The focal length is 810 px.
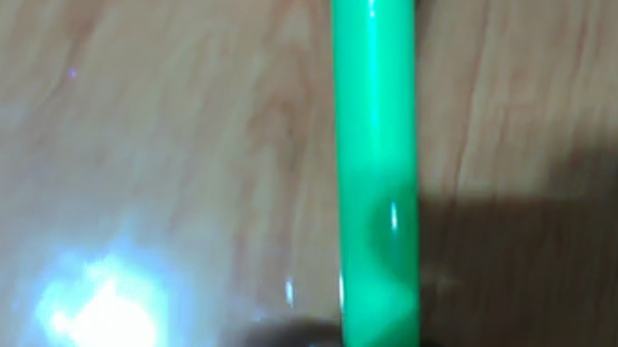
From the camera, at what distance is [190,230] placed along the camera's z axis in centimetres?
30.3

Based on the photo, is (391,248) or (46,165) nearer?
(391,248)

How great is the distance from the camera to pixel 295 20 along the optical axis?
0.315 m

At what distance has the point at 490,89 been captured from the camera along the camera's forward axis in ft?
1.041

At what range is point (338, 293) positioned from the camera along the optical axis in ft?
0.993

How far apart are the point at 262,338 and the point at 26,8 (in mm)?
154

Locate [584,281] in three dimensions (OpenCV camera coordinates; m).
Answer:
(0.101, 0.040, 0.312)

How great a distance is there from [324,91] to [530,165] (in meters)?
0.082

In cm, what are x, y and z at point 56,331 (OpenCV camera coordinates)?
(-9.3, 5.8, 29.4)

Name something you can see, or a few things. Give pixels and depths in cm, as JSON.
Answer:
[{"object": "green shaft", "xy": [378, 172], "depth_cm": 17.5}]

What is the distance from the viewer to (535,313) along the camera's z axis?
12.17 inches

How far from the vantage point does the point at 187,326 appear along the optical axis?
0.298 meters

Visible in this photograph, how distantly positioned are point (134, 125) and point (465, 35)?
13.0 cm

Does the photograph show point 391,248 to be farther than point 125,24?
No

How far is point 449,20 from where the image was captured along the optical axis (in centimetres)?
31.9

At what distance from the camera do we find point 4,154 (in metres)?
0.300

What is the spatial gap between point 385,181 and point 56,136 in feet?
0.557

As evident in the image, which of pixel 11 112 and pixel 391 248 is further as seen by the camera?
pixel 11 112
